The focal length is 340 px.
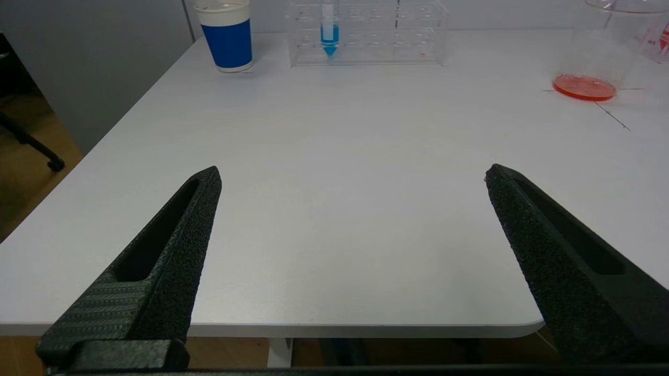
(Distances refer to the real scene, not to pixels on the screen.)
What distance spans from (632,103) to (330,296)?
1.431 feet

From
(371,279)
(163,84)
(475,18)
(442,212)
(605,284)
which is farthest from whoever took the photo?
(475,18)

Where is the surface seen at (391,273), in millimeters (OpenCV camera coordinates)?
(42, 62, 238)

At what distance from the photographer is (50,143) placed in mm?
1938

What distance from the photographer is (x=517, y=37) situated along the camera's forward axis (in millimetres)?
594

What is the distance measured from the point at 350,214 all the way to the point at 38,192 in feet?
6.533

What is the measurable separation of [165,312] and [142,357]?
2.1 centimetres

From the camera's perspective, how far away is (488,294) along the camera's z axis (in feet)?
0.730

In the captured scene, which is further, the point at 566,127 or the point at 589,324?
the point at 566,127

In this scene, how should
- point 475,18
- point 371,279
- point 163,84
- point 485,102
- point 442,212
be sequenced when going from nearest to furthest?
point 371,279 → point 442,212 → point 485,102 → point 163,84 → point 475,18

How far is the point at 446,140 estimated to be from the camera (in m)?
0.358

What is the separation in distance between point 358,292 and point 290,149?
180 mm

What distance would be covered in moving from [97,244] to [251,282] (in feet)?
0.441

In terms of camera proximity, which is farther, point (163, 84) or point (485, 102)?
point (163, 84)

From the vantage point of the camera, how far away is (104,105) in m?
0.893

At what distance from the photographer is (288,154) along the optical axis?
0.350m

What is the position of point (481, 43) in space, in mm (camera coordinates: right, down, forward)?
(261, -248, 582)

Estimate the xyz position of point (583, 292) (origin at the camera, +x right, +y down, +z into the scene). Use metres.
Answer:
(0.055, 0.024, 0.073)

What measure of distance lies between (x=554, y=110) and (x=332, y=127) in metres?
0.265

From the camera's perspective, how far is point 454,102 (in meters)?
0.422

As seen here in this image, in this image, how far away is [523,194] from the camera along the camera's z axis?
3.96 inches

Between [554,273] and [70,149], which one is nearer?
[554,273]

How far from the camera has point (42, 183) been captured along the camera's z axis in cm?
169.2
